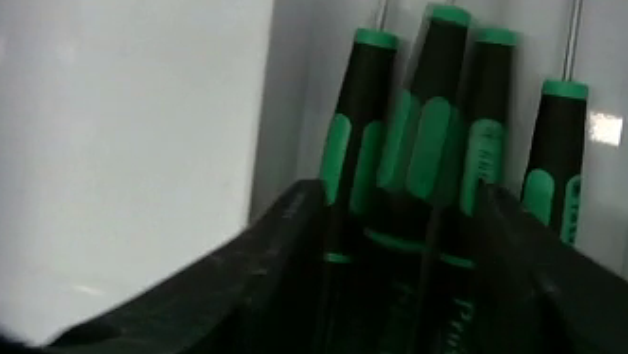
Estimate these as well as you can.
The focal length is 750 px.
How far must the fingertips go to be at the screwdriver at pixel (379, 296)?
Looks like 0.022 metres.
